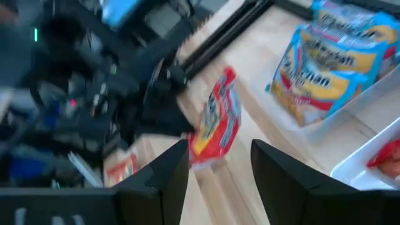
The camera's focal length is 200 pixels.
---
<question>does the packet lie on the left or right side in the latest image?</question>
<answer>right</answer>
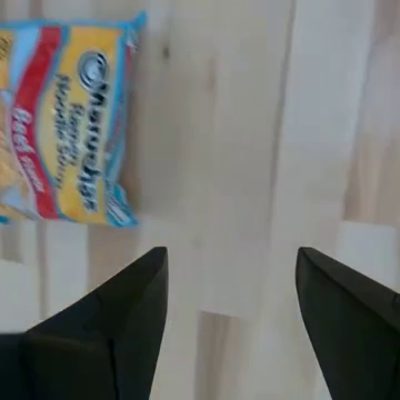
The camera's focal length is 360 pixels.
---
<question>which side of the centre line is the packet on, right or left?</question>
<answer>left</answer>
